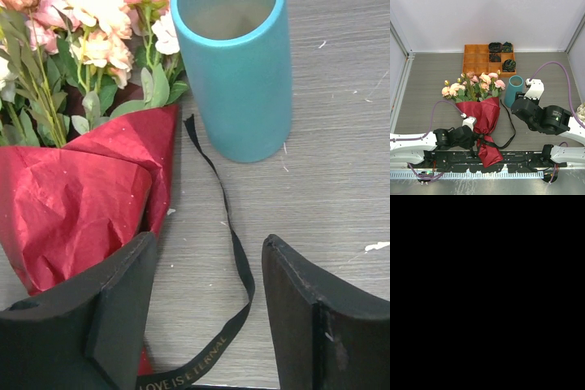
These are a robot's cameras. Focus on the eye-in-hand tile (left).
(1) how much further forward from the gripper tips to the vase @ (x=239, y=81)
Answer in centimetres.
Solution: 13.4
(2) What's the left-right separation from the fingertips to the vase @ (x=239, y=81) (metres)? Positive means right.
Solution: 0.021
